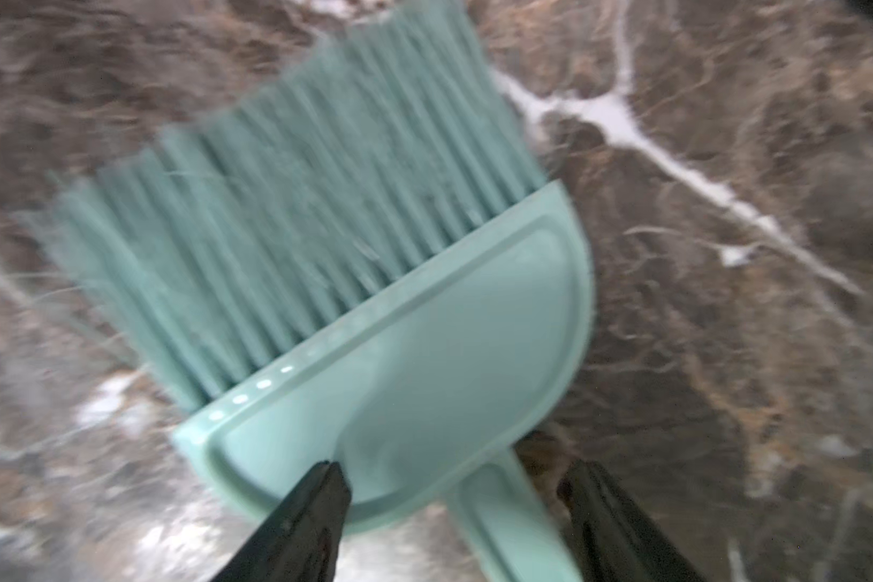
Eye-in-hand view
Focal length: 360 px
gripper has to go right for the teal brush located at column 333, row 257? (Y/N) N
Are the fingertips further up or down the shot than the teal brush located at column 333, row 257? down
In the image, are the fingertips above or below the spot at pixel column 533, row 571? above
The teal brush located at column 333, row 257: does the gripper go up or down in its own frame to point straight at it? up
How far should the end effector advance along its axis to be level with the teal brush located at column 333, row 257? 0.034 metres
